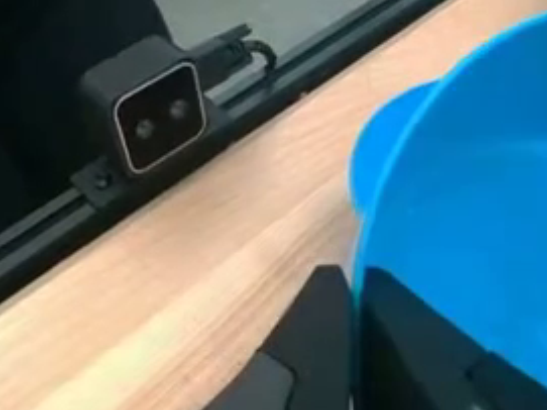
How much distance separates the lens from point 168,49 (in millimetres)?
280

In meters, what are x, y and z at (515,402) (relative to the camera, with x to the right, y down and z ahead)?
(0.023, 0.019, 0.062)

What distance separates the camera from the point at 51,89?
57.3 cm

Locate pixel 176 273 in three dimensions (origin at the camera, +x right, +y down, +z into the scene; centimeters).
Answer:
(-4.2, 3.0, 28.5)

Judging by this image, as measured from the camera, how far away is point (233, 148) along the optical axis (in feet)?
1.093

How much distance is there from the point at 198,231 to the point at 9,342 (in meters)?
0.092

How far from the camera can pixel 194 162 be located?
12.33 inches

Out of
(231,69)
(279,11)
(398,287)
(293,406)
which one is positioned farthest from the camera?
(279,11)

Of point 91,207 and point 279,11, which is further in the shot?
point 279,11

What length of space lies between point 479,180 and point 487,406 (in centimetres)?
8.6

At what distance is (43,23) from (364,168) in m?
0.431

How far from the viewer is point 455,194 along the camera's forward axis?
0.457 ft

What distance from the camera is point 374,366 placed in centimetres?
8.1

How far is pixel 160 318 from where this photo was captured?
0.891ft

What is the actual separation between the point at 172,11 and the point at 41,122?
97.3 cm

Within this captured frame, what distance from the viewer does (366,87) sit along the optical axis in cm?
36.9

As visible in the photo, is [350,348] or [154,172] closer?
[350,348]

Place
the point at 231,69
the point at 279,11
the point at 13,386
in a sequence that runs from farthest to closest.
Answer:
the point at 279,11 > the point at 231,69 > the point at 13,386

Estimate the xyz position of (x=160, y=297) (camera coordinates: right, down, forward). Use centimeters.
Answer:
(-4.8, 3.9, 27.8)

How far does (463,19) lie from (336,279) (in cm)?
36.2

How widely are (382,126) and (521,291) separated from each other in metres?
0.134

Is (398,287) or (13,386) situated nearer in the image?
(398,287)

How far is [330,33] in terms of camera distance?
38.3cm
